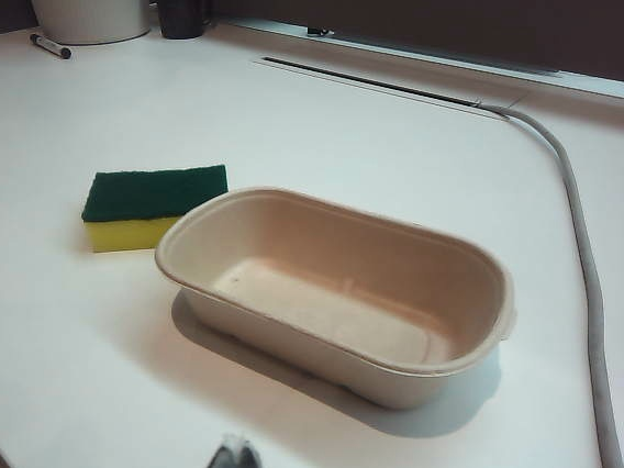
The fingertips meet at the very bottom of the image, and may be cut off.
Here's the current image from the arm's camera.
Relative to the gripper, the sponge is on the left.
